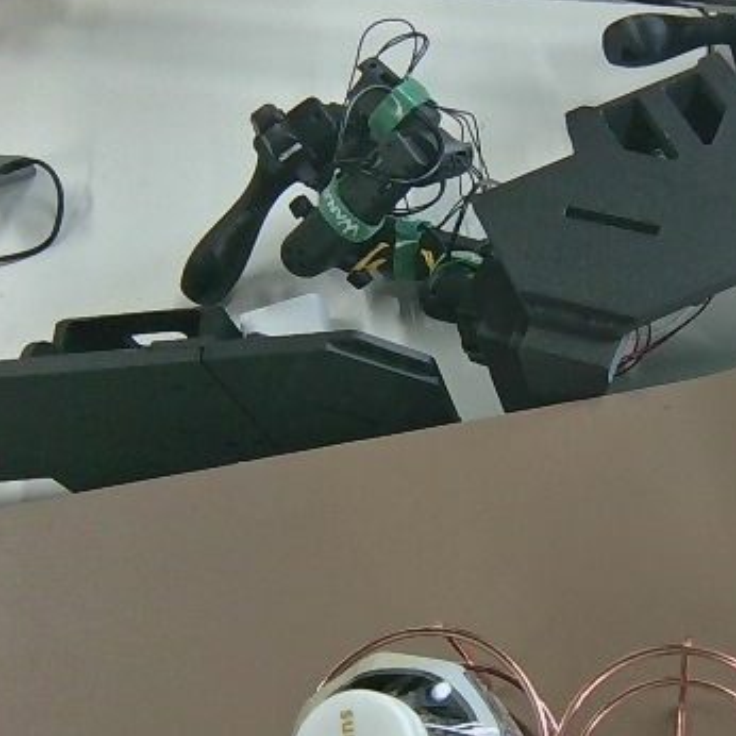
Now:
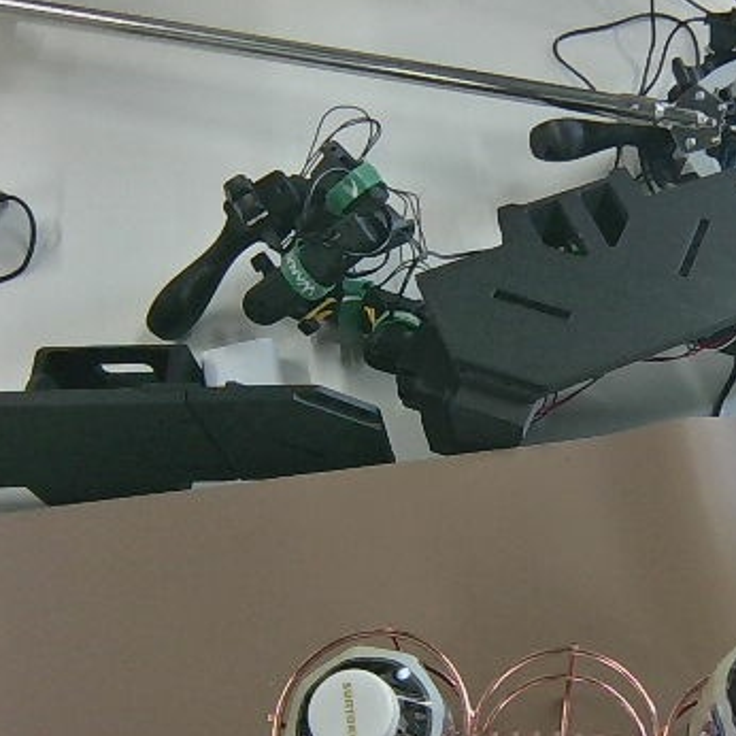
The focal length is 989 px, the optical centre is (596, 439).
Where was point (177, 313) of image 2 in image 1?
[212, 272]
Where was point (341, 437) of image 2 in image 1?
[393, 396]
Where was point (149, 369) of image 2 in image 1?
[182, 336]
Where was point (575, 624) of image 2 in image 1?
[686, 611]
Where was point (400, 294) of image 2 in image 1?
[459, 231]
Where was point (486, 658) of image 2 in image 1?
[573, 659]
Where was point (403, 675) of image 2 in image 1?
[440, 693]
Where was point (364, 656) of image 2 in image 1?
[387, 667]
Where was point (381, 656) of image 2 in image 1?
[411, 666]
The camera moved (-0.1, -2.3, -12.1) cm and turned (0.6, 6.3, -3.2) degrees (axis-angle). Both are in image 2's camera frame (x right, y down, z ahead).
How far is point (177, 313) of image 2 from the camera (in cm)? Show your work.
Same point in image 1: (212, 272)
Lens distortion: small
With the camera's turn undone = (212, 272) rotated by (-0.6, -6.3, 3.2) degrees = (92, 249)
Parallax in x = 92 − 177 = -85 px
Pixels from centre = 92 − 596 = -504 px
Depth = (focal length × move right − pixels from centre × move ahead) ÷ parallax = (989 × (-0.1) − (-504) × (-12.1)) ÷ (-85) = (-98.9 − 6098.4) ÷ (-85) = -6197.3 ÷ (-85) = 72.9 cm
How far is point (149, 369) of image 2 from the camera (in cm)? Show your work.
Same point in image 1: (182, 336)
Lens distortion: small
With the camera's turn undone = (182, 336) rotated by (-0.6, -6.3, 3.2) degrees = (55, 314)
Parallax in x = 55 − 149 = -94 px
Pixels from centre = 55 − 596 = -541 px
Depth = (focal length × move right − pixels from centre × move ahead) ÷ parallax = (989 × (-0.1) − (-541) × (-12.1)) ÷ (-94) = (-98.9 − 6546.1) ÷ (-94) = -6645 ÷ (-94) = 70.7 cm
